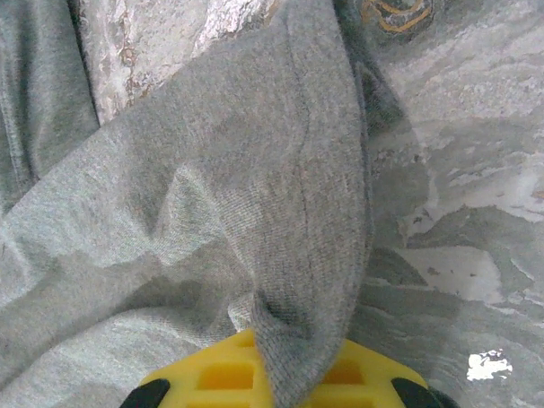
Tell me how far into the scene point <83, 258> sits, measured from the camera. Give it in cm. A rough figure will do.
21 centimetres.

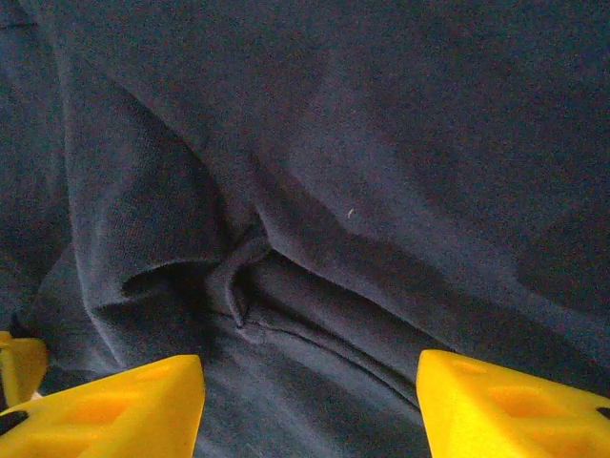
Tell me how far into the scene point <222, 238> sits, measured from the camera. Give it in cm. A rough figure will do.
13 centimetres.

